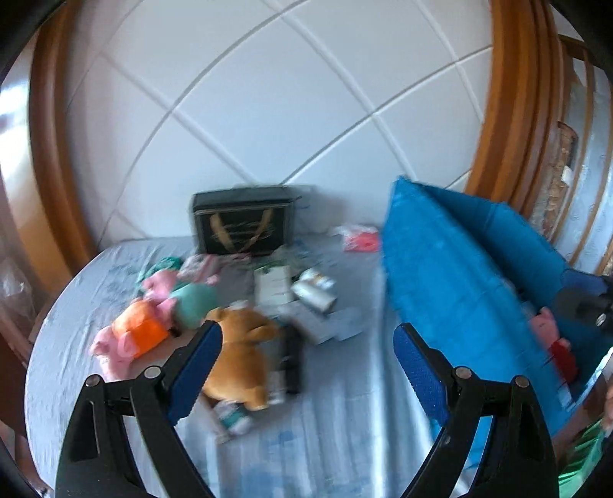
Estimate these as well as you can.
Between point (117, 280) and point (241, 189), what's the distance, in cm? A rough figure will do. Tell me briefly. The estimated distance from point (241, 189) to point (117, 280) is 47cm.
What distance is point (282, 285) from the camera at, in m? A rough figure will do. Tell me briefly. The depth of point (282, 285) is 0.55m.
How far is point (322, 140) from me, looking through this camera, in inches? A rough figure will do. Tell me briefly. From where the picture was taken, point (322, 140) is about 25in away.
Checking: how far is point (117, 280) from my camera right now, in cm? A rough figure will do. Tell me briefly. Point (117, 280) appears at a camera distance of 54cm.
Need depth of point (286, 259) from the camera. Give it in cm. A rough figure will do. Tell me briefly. The camera is separated from point (286, 259) by 62cm.
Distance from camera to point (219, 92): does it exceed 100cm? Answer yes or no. no
